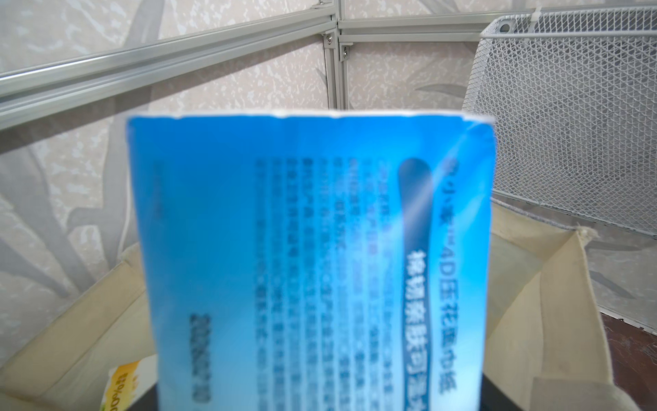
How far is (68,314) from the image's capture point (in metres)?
0.144

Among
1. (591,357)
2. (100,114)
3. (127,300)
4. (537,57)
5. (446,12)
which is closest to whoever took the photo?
(591,357)

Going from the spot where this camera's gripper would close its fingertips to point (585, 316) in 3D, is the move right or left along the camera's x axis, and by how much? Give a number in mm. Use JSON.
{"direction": "right", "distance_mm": 128}

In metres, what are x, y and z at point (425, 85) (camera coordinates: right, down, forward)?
(0.177, -0.201, 0.415)

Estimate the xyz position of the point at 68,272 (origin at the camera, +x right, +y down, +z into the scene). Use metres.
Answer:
(-0.291, 0.072, 0.259)

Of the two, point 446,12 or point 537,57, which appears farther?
point 446,12

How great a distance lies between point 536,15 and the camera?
266 mm

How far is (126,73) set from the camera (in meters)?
0.221

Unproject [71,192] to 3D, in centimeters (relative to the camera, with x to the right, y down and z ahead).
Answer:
(-26.8, -1.2, 24.1)

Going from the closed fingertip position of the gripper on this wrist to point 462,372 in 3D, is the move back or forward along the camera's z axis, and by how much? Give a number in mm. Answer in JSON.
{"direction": "back", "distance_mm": 47}

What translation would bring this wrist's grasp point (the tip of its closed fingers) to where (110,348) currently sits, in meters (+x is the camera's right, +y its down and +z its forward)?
(-0.155, 0.046, 0.068)

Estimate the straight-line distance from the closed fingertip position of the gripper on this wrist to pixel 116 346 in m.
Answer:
0.176

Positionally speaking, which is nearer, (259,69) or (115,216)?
(115,216)

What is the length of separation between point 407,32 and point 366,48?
8.8cm

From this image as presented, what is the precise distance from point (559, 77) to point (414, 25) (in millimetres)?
204

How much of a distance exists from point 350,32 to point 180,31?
0.281 meters

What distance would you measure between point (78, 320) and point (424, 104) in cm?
51.0

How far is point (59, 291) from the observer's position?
0.258 meters

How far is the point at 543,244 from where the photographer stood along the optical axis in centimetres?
15.3

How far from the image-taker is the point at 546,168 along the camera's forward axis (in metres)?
0.361

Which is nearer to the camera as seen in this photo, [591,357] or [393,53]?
[591,357]

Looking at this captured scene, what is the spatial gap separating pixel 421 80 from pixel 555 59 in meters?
0.185

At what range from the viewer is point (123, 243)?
293mm

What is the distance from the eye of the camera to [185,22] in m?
0.271

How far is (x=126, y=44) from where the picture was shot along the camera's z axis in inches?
9.36

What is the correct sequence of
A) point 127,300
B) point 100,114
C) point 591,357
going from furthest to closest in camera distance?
point 100,114 → point 127,300 → point 591,357

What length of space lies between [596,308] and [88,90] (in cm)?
37.7
